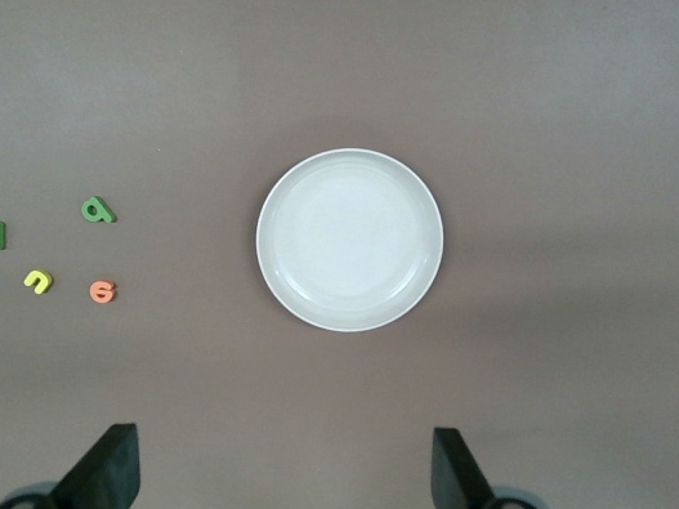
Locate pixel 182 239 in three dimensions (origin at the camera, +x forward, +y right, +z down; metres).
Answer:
(0.548, -0.175, -0.017)

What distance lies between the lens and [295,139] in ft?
1.74

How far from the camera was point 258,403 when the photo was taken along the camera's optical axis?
59.4 cm

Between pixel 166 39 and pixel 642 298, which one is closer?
pixel 166 39

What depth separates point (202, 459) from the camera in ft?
2.00

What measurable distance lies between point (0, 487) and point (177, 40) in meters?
0.59

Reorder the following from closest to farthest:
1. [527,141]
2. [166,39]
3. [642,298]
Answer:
[166,39] < [527,141] < [642,298]

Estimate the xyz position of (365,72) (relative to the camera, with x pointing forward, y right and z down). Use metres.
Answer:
(0.518, 0.026, -0.188)

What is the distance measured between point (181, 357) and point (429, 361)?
11.50 inches

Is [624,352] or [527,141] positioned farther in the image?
[624,352]

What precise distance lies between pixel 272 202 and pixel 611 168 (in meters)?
0.37

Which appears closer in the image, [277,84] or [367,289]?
[277,84]

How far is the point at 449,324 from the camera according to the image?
1.900 ft

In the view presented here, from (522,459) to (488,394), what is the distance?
100 millimetres

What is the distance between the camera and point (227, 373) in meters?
0.58

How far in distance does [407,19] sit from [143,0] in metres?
0.27

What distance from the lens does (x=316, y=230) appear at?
547 mm

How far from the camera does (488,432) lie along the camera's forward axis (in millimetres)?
610

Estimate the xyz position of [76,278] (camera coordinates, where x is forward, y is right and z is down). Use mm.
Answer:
(554, -299, 28)

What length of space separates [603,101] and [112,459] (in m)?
0.57

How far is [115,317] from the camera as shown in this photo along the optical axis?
1.854ft

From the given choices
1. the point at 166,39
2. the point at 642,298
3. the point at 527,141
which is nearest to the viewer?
the point at 166,39

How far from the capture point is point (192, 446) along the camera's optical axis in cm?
60.4
